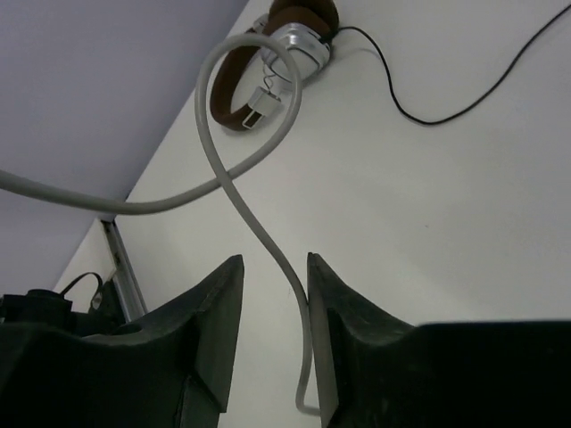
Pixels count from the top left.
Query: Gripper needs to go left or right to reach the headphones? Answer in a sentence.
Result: That's right.
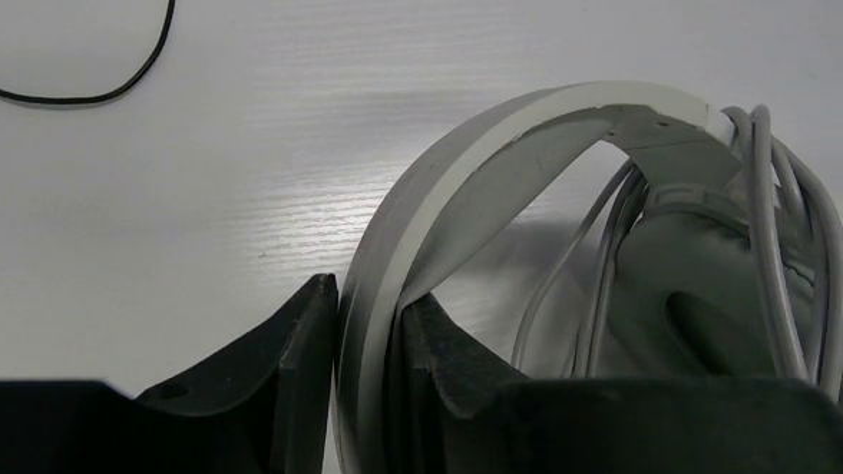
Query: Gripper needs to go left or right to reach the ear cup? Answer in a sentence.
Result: That's right.
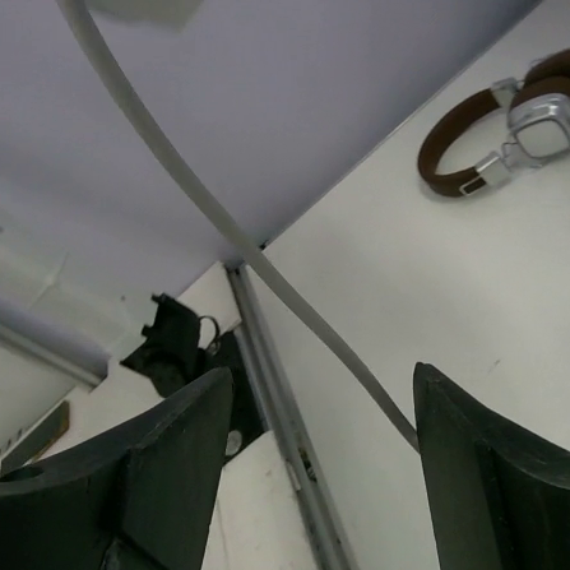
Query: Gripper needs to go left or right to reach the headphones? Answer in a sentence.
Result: That's right.
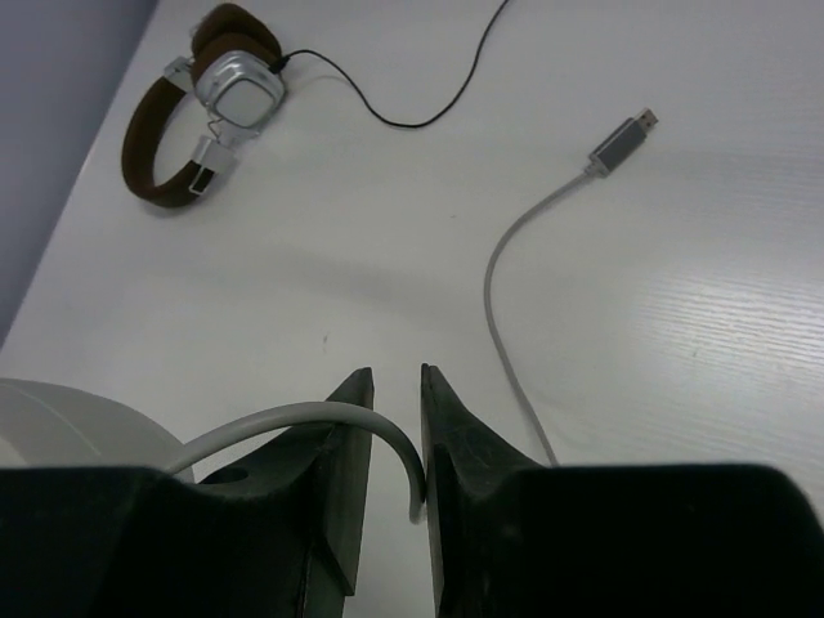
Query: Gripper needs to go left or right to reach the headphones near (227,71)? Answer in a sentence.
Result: That's left.
